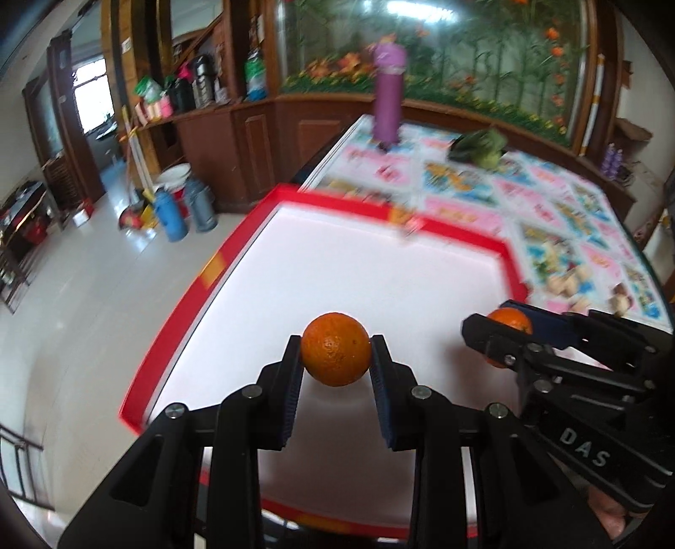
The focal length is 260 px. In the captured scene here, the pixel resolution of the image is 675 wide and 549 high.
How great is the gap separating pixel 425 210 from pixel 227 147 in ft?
4.364

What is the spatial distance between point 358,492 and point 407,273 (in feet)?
0.582

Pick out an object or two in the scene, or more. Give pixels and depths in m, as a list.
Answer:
- tray [182,304]: 0.159 m

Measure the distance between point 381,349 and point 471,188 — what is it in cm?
36.9

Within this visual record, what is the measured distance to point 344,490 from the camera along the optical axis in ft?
0.365

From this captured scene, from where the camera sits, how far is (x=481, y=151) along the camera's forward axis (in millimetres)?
393

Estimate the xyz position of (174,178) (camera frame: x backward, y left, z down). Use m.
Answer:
(-1.384, 1.054, -0.662)

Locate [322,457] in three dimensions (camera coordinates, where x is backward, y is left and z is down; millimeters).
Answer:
(-125, 7, 103)

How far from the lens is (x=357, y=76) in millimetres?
1018

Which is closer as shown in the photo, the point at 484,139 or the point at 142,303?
the point at 484,139

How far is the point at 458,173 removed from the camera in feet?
1.299

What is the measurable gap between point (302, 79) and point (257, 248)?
1.342 m

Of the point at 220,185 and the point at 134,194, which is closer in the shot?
the point at 220,185

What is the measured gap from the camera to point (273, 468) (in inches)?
4.64

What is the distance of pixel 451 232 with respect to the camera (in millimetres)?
245

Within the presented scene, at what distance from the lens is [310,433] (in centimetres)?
13.4

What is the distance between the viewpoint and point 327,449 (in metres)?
0.128
